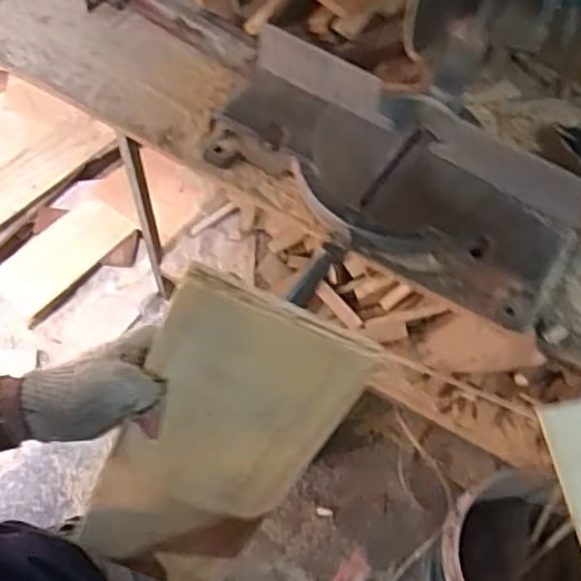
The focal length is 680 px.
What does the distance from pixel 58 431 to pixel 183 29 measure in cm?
67.7

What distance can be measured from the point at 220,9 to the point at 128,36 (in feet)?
0.458

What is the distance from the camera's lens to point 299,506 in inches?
55.06

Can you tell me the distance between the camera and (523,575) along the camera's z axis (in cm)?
116.9

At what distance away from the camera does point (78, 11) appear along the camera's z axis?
0.981 m

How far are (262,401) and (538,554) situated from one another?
2.999 feet

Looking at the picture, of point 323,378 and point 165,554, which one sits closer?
point 323,378

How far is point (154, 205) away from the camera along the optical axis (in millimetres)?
1540

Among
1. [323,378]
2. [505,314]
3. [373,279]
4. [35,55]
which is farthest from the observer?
[373,279]

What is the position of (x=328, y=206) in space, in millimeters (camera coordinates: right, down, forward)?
(44, -96, 791)

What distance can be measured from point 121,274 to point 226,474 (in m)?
1.134

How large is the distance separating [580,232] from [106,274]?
1.092 meters

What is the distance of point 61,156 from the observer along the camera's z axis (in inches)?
64.67

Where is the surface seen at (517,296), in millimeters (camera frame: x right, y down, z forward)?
(254, 7, 765)

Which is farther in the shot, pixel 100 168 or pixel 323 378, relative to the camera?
pixel 100 168

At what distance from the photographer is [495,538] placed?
3.981ft

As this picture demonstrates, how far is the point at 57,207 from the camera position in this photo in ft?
5.285

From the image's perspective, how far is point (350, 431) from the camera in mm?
1452

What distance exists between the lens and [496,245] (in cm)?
77.2

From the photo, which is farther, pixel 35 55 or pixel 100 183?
pixel 100 183

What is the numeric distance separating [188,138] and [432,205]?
0.325m

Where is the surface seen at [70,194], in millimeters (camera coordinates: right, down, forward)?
(-513, -223, 1621)

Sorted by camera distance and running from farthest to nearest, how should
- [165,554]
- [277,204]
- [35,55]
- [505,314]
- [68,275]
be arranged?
[68,275], [35,55], [277,204], [505,314], [165,554]
